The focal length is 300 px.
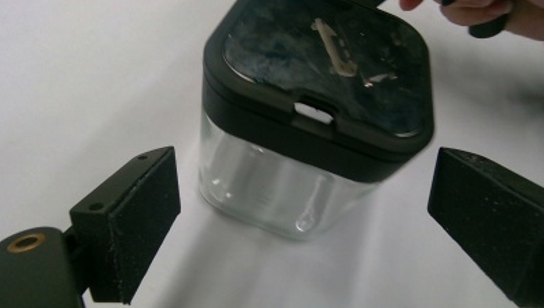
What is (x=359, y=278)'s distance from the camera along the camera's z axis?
0.148 metres

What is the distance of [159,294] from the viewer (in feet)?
0.408

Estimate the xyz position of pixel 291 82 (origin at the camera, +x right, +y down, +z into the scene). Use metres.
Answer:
(0.006, -0.021, 0.088)

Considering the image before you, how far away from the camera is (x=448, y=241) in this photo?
0.562 ft

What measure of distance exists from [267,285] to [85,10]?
8.85 inches

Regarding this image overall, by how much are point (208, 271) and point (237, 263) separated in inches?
0.53

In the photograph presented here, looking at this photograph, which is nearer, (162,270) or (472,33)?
(162,270)

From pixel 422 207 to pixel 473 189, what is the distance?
0.119 meters

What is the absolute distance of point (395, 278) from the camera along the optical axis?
0.497ft

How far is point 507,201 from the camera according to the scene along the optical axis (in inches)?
2.55

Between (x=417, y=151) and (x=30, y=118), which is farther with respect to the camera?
(x=30, y=118)

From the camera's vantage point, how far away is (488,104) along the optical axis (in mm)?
262

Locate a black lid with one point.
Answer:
(326, 58)

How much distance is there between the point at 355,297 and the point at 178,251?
0.285 feet

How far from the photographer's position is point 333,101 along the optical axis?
0.288 feet

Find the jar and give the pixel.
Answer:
(272, 178)

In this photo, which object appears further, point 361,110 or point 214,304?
point 214,304

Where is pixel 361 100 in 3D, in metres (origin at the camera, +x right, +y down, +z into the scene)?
(0.027, -0.016, 0.091)

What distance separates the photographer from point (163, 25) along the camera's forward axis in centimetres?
22.4
